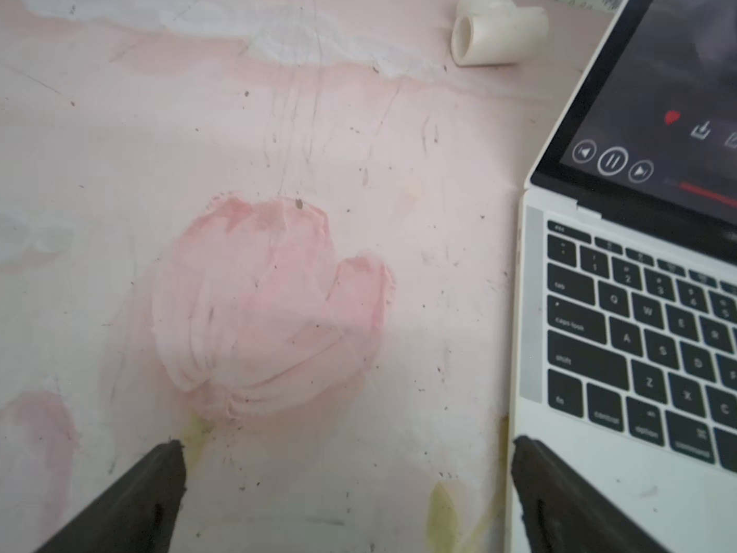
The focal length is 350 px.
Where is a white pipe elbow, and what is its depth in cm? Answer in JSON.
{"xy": [498, 25], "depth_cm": 24.5}
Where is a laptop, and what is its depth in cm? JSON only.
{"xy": [666, 338], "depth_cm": 17.9}
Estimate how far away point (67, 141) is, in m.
0.184
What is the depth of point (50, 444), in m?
0.127
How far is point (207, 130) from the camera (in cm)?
20.2
